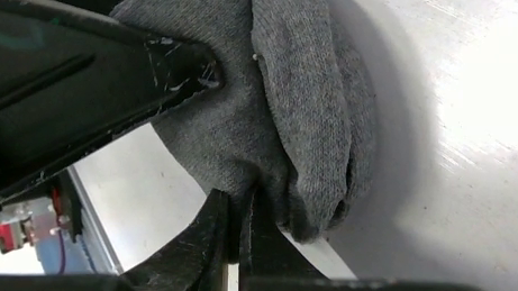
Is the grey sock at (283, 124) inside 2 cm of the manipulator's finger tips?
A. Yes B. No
B
